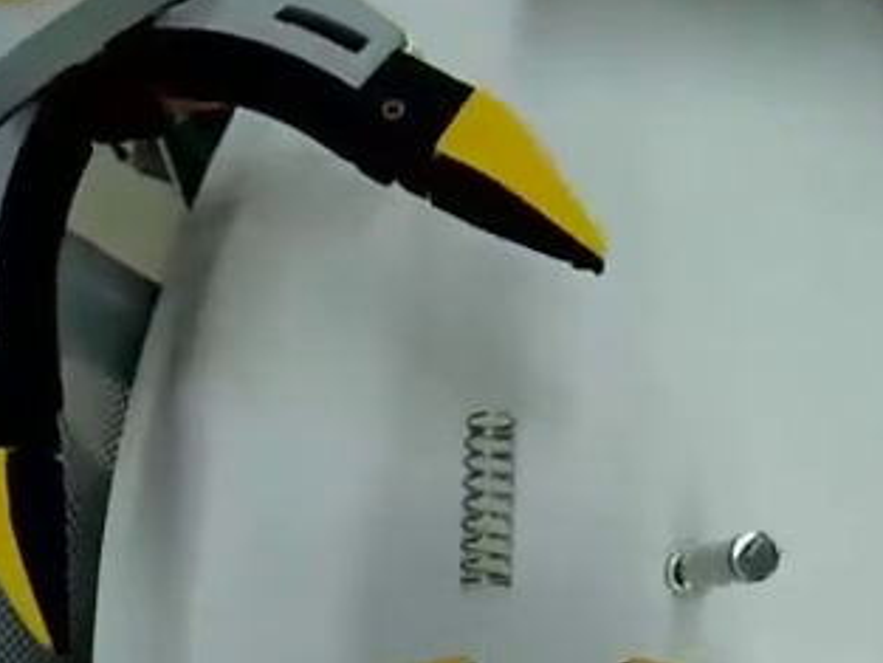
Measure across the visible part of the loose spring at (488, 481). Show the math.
Real size: about 5.5 cm
Edges: (488, 413), (488, 588)
Size in pixels = 588 - 413 = 175 px
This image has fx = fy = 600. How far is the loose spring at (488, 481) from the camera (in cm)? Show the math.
Depth = focal length * real size / size in pixels = 600 * 5.5 / 175 = 18.9 cm
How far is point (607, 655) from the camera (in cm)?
16.5
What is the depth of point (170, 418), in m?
0.19
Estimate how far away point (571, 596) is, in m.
0.17
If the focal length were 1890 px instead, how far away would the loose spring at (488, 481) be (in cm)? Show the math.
Depth = focal length * real size / size in pixels = 1890 * 5.5 / 175 = 59.4 cm
